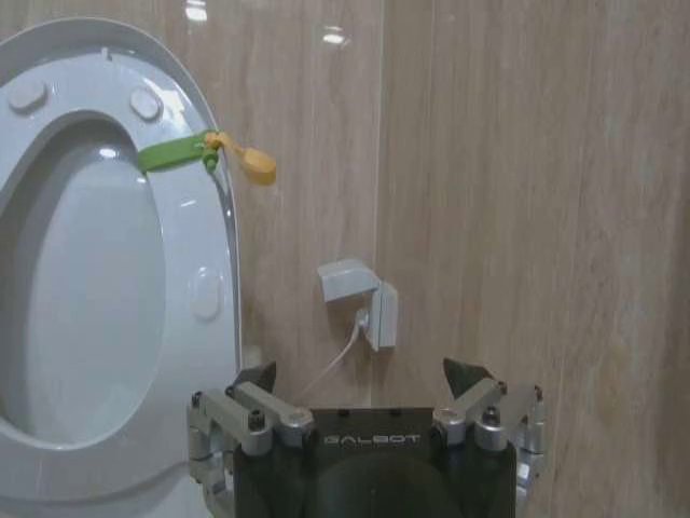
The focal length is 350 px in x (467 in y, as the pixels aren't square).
How much distance separates the camera from the spot at pixel (225, 106)?
approx. 72 cm
Please determine whether the lid at (222, 239) is closer to the camera than the spot at pixel (445, 241). Yes or no?
yes
Roughly how far is the lid at (222, 239) from the spot at pixel (132, 124) in the actual scene?
approx. 17 cm
What's the distance from my viewpoint to the spot at pixel (609, 93)?
approx. 29 cm
What is the direct line distance between the spot at pixel (508, 49) and the spot at pixel (609, 93)?
approx. 15 cm
Going by depth from the camera, is the spot at pixel (622, 176) the nearer one relative to the spot at pixel (236, 348)? Yes or no?
yes
the depth at the spot at pixel (132, 124)?
approx. 44 cm
Camera distance of the spot at pixel (508, 49)?
approx. 42 cm
